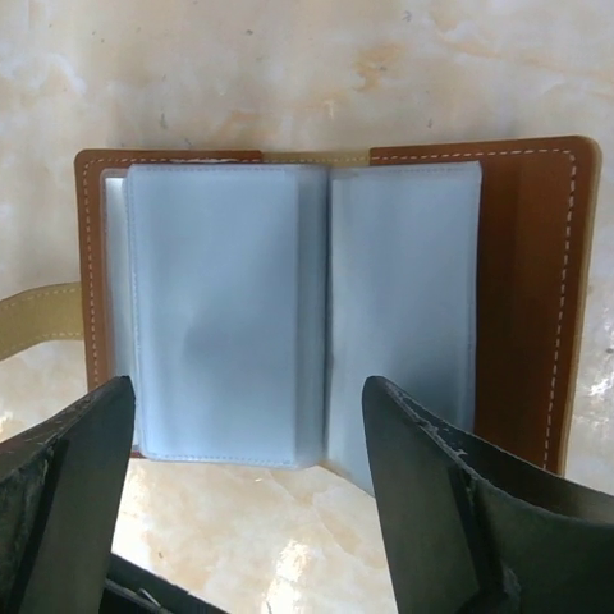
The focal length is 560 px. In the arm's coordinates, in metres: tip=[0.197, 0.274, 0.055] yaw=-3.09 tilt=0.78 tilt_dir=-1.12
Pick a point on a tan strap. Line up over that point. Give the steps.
Tan strap: pixel (30, 319)
Where the gripper would land: (264, 375)
Error right in the image ≈ -0.079 m
Error up in the image ≈ 0.012 m
Image right, in the arm's axes = (cos(yaw), sin(yaw)) = (cos(-3.09), sin(-3.09)) = (-0.999, -0.052)
Image up, in the arm's axes = (-sin(yaw), cos(yaw)) = (0.052, -0.999)
Move = error right × image right + error up × image up = -0.079 × (-0.999, -0.052) + 0.012 × (0.052, -0.999) = (0.080, -0.008) m
Goal = tip + move = (0.197, 0.274) + (0.080, -0.008) = (0.277, 0.266) m
Distance to move = √(0.080² + (-0.008)²) = 0.080 m
Already lined up (within 0.02 m)? 0.080 ≥ 0.02, so no
